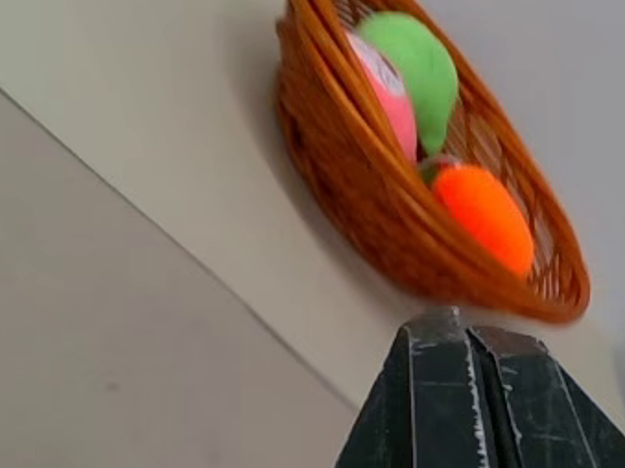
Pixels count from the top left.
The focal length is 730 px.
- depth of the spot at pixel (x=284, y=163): 40.6cm
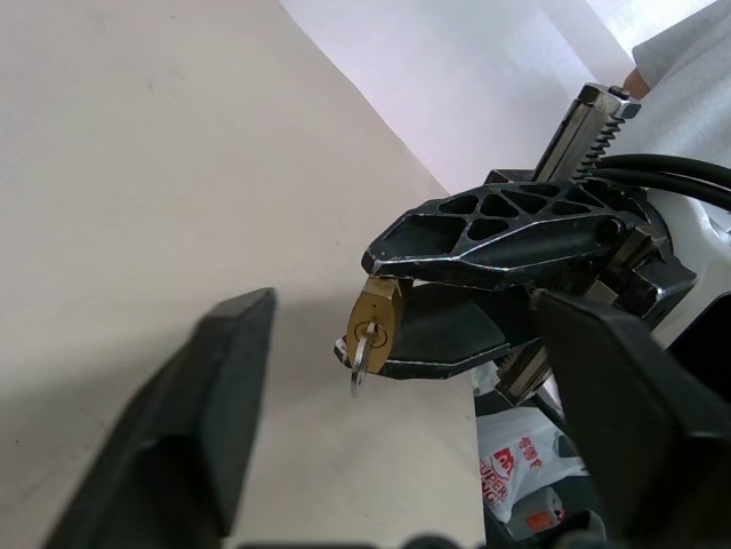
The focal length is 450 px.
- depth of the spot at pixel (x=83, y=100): 23.0cm
